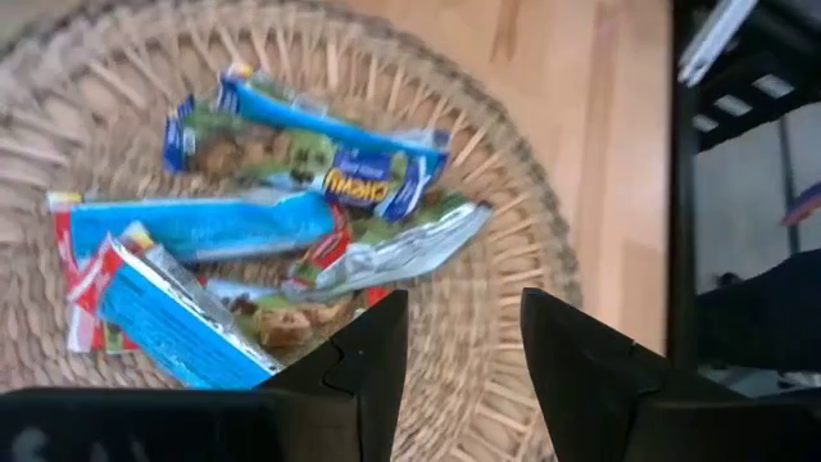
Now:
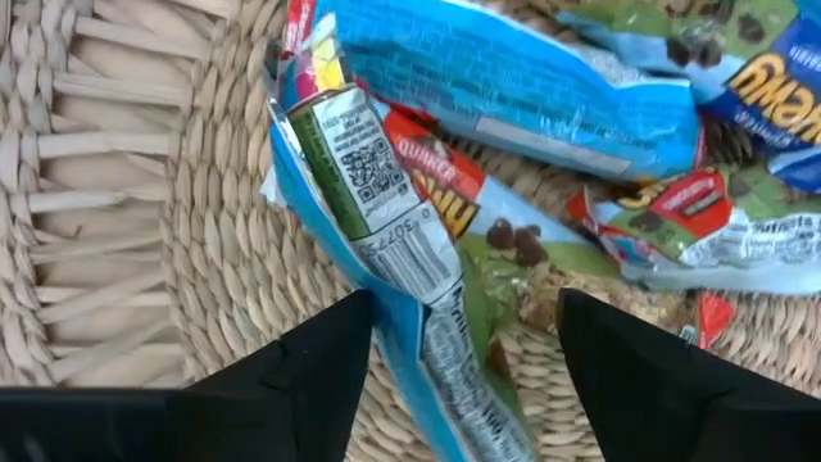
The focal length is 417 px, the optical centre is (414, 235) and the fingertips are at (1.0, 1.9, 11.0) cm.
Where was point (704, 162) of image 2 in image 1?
[341, 223]
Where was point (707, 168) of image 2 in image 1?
[339, 227]
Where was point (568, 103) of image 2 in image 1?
[241, 227]
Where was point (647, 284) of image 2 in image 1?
[313, 299]
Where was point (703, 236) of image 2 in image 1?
[328, 265]
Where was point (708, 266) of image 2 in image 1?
[369, 275]
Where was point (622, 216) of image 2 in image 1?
[296, 269]
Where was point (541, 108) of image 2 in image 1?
[227, 234]
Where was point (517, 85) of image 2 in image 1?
[208, 228]
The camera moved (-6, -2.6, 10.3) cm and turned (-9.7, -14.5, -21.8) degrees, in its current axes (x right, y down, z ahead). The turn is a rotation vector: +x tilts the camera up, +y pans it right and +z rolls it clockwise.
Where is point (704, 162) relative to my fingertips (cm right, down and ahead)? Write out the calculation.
Same point in image 1: (341, 223)
Lens distortion: small
Without the rotation = (341, 223) rotated by (9.7, 14.5, 21.8) degrees = (468, 146)
Shift in x = 468 - 704 = -236 px
Pixels from centre = 468 - 414 = 54 px
Depth = (focal length * move right - pixels from centre * move ahead) / shift = (417 * (-6) - 54 * 10.3) / (-236) = (-2502 - 556.2) / (-236) = -3058.2 / (-236) = 13.0 cm
Right of the camera ≈ 9.2 cm
Down from the camera ≈ -2.3 cm
Offset = (right, down, depth) - fingertips = (9.2, -2.3, 13.0) - (1.0, 1.9, 11.0) = (8.2, -4.2, 2.0) cm
Between the fingers? no
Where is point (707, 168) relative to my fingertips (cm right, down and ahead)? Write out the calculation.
Same point in image 1: (339, 227)
Lens distortion: small
Without the rotation = (339, 227) rotated by (9.7, 14.5, 21.8) degrees = (465, 150)
Shift in x = 465 - 707 = -242 px
Pixels from centre = 465 - 414 = 51 px
Depth = (focal length * move right - pixels from centre * move ahead) / shift = (417 * (-6) - 51 * 10.3) / (-242) = (-2502 - 525.3) / (-242) = -3027.3 / (-242) = 12.5 cm
Right of the camera = (x - centre x) * depth / focal length = (707 - 414) * 12.5 / 417 = 8.8 cm
Down from the camera = (y - centre y) * depth / focal length = (168 - 235) * 12.5 / 417 = -2.0 cm
Offset = (right, down, depth) - fingertips = (8.8, -2.0, 12.5) - (1.0, 1.9, 11.0) = (7.8, -3.9, 1.5) cm
Between the fingers? no
